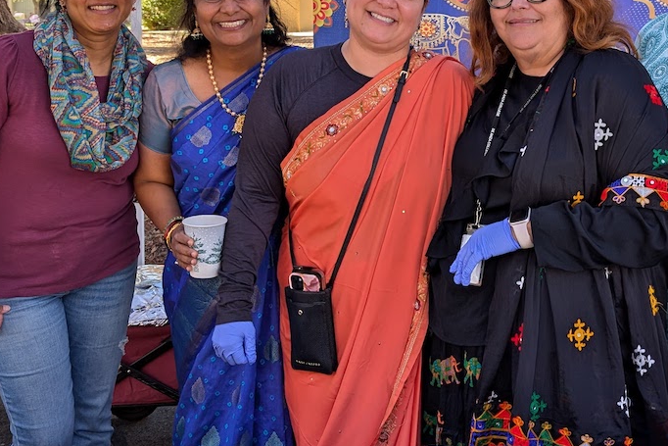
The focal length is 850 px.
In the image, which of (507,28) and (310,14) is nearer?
(507,28)

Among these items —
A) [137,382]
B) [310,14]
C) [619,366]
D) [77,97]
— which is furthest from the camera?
[310,14]

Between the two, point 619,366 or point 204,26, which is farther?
point 204,26

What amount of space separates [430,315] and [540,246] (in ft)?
1.28

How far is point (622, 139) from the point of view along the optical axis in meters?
1.56

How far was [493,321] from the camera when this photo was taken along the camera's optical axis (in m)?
1.68

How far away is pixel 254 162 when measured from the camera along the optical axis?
1928 millimetres

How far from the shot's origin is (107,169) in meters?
2.01

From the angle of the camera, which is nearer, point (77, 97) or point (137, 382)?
point (77, 97)

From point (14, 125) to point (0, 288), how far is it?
367 mm

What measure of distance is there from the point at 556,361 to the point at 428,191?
47 centimetres

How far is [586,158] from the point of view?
5.21ft

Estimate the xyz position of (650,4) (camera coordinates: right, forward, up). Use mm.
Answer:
(1402, 3637, 967)

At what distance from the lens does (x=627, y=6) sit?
3659 mm

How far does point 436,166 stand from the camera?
184 cm

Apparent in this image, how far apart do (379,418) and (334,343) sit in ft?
0.64

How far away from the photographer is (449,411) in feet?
6.11

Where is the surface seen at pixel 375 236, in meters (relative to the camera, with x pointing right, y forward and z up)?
(0.09, 1.86, -0.03)

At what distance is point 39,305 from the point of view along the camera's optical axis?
2.01m

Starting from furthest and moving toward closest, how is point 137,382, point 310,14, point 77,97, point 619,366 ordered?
1. point 310,14
2. point 137,382
3. point 77,97
4. point 619,366

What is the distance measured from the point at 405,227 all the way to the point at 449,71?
0.36 metres

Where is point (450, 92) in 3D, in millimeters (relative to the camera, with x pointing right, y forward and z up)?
(257, 1856, 288)

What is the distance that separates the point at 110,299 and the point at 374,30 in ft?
3.06
